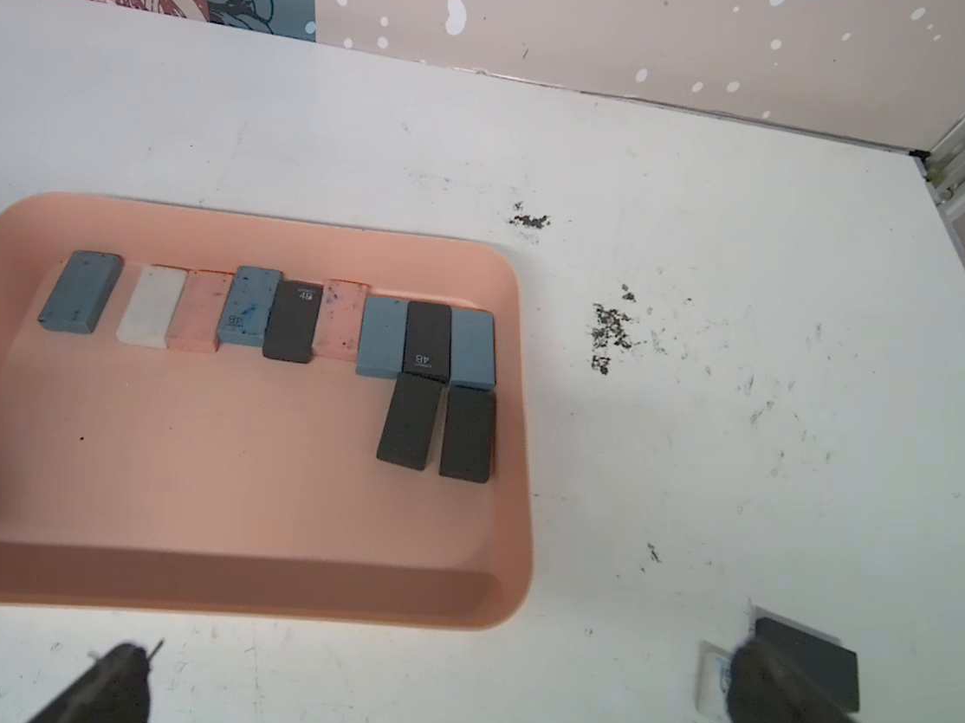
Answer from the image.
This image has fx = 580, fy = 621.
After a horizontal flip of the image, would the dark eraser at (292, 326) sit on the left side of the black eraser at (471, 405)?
no

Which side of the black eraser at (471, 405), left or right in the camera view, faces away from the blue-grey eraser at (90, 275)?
right

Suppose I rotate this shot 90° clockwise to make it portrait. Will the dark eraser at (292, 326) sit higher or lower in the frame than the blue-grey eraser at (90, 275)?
lower

